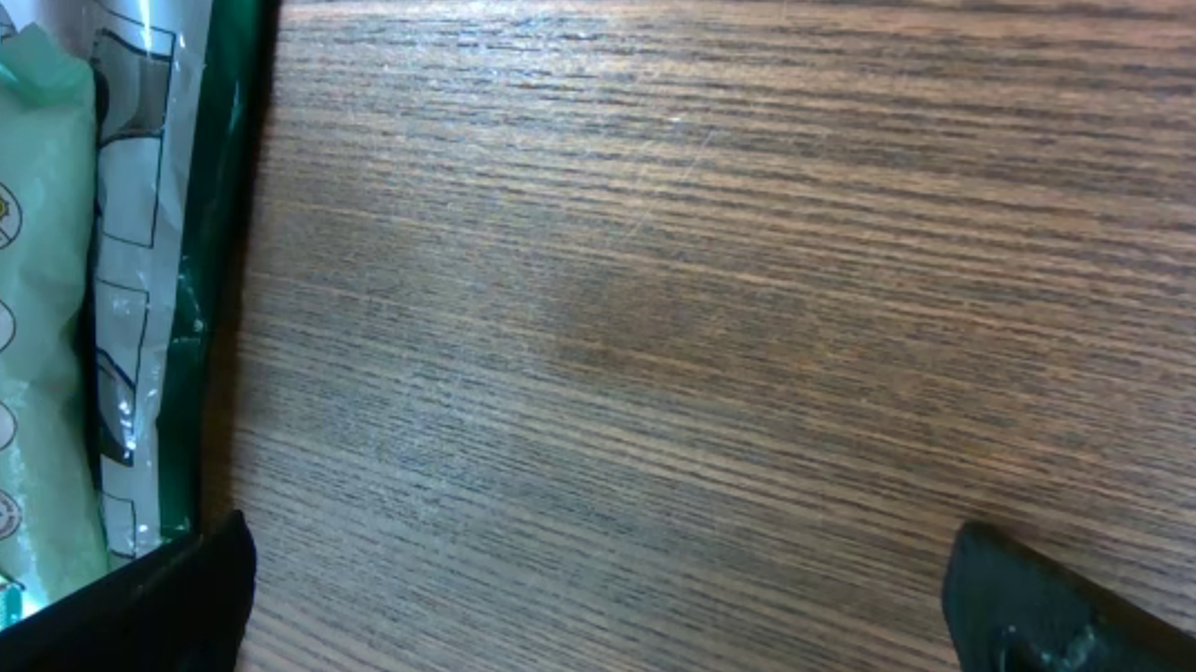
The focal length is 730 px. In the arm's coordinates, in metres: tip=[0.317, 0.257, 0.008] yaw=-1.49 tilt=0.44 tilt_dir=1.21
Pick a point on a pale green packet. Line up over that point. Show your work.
Pale green packet: pixel (12, 96)
Going straight down, the gripper lands at: (652, 484)
Error right in the image ≈ -0.108 m
Error up in the image ≈ 0.059 m
Image right, in the arm's axes = (cos(yaw), sin(yaw)) = (cos(-1.49), sin(-1.49)) = (0.081, -0.997)
Image up, in the arm's axes = (-sin(yaw), cos(yaw)) = (0.997, 0.081)
Move = error right × image right + error up × image up = -0.108 × (0.081, -0.997) + 0.059 × (0.997, 0.081) = (0.050, 0.112) m
Target = tip + move = (0.317, 0.257) + (0.050, 0.112) = (0.367, 0.369) m
Length of the move = √(0.050² + 0.112²) = 0.123 m
Already lined up (within 0.02 m)? 0.123 ≥ 0.02, so no
